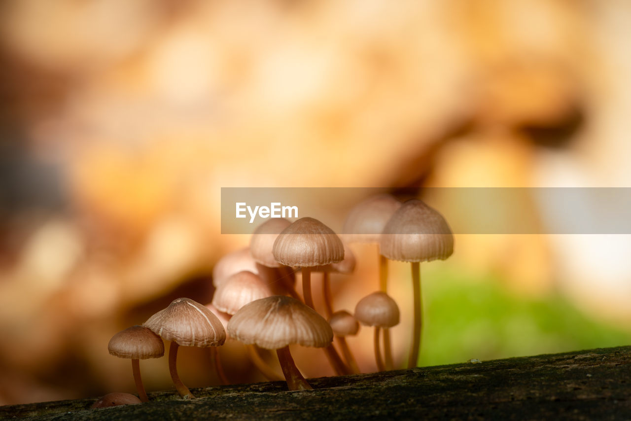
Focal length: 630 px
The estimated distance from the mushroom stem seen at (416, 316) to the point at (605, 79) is 104 mm.
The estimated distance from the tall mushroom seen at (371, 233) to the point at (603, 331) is 85 mm.
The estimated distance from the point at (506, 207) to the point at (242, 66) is 95 mm.
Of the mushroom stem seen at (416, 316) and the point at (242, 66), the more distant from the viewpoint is the point at (242, 66).
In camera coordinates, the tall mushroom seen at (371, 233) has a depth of 159 mm.
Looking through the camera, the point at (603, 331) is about 191 mm away.
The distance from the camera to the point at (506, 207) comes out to 202 mm.
